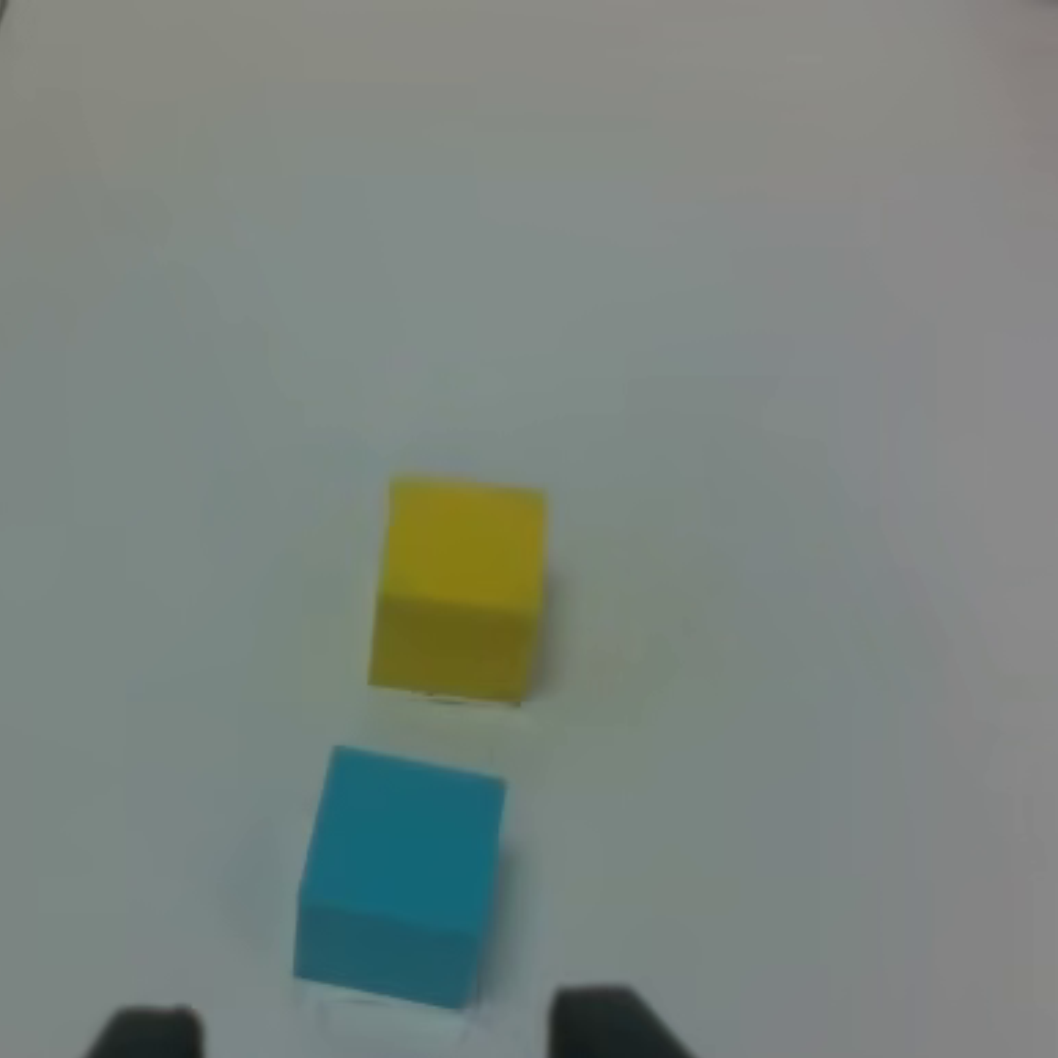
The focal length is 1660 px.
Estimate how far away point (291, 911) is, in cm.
39.5
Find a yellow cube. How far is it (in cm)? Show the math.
Location: (461, 587)
Endpoints: (449, 698), (473, 483)
Size in pixels = sqrt((473 - 449)^2 + (698 - 483)^2) = 216 px
Real size: about 5.6 cm
Depth = focal length * real size / size in pixels = 1660 * 5.6 / 216 = 43.0 cm
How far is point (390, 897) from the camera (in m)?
0.36
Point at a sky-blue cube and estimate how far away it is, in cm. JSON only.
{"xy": [404, 872], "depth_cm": 36.6}
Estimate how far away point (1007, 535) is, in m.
0.48
